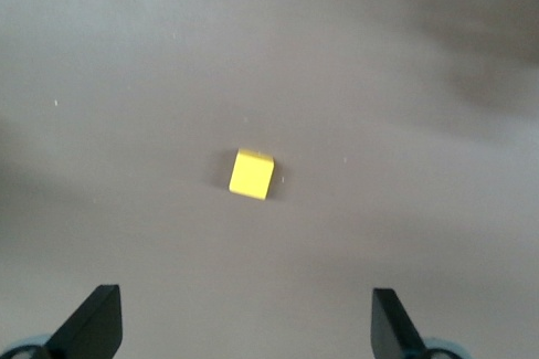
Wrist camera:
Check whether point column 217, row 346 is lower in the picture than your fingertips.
yes
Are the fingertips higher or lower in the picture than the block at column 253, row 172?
lower
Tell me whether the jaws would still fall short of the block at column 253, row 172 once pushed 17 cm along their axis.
yes
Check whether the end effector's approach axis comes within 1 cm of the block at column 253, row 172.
no
